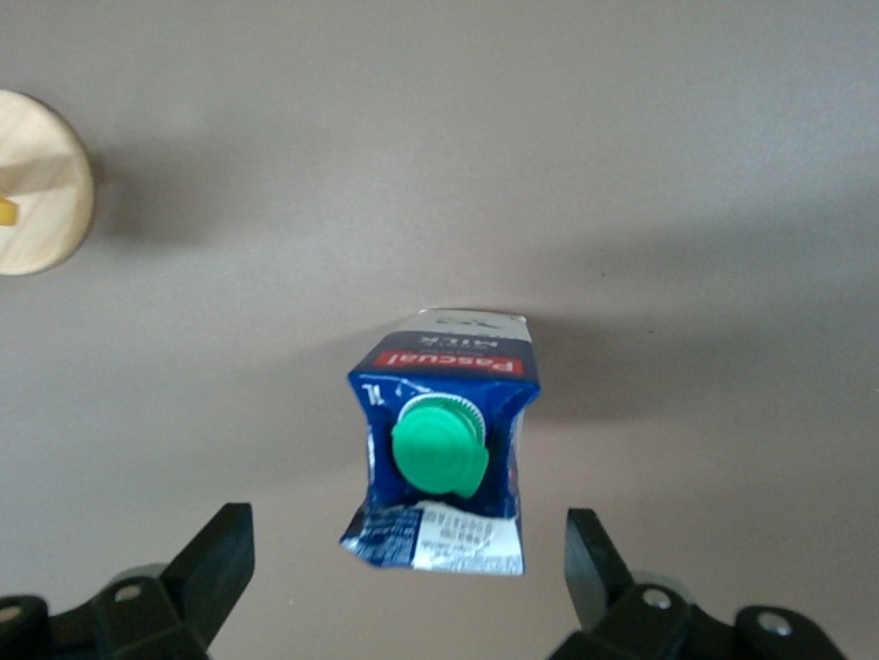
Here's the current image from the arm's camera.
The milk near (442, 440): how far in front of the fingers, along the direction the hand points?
2.0 cm
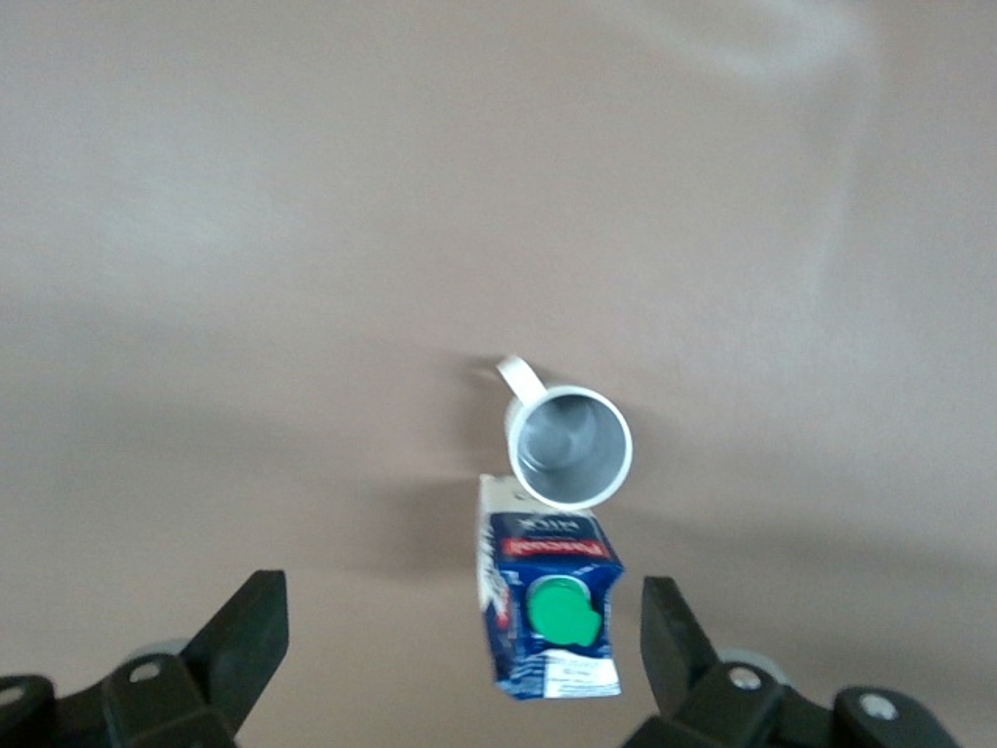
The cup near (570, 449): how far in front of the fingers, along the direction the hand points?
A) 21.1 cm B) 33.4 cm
B
